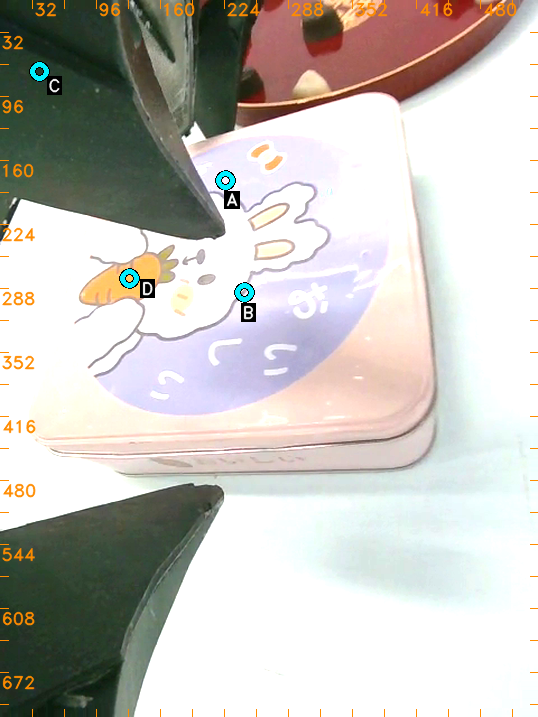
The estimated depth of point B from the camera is 19.8 centimeters.
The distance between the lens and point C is 6.6 centimeters.
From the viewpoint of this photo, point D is 22.6 centimeters away.
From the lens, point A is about 23.5 centimeters away.
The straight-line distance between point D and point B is 6.8 centimeters.
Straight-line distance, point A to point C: 17.8 centimeters.
